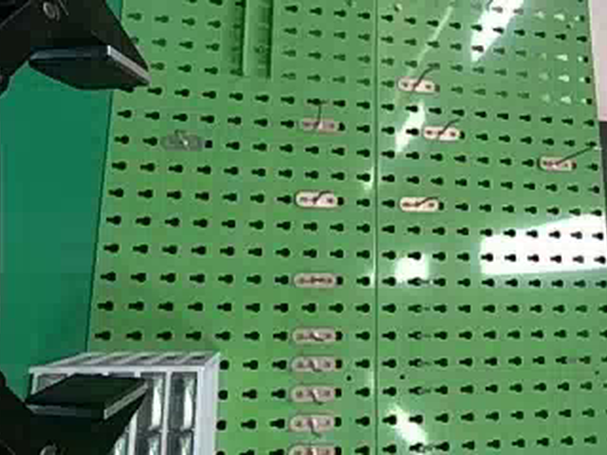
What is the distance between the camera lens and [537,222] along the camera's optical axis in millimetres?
792

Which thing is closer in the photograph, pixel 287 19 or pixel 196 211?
pixel 196 211

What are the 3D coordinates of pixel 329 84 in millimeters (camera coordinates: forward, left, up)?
(818, -53, 286)

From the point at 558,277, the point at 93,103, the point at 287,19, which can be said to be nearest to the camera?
the point at 93,103

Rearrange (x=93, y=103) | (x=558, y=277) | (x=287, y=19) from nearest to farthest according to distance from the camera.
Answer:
(x=93, y=103)
(x=558, y=277)
(x=287, y=19)

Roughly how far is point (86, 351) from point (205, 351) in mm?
201

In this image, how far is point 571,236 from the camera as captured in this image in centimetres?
79.4

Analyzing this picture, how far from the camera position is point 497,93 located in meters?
0.834

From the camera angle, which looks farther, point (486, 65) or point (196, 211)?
point (486, 65)

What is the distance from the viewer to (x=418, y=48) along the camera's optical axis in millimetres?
840

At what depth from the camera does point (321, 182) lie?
2.577 ft

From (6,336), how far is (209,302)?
29.1cm

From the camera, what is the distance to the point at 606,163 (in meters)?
0.884

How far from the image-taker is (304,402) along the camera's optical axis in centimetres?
72.2

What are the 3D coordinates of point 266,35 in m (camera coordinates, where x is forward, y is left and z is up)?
(0.829, 0.072, 0.385)

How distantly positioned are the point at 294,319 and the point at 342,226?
197 mm

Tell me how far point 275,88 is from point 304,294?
40.5 centimetres

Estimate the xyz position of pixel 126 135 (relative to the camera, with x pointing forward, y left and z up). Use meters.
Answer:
(0.785, 0.324, 0.169)

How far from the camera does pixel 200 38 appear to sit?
82.0 centimetres

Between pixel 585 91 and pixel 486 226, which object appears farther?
pixel 585 91

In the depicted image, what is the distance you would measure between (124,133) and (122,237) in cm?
19.4

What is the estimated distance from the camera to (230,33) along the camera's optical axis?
2.709 feet

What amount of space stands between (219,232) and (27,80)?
34.9cm
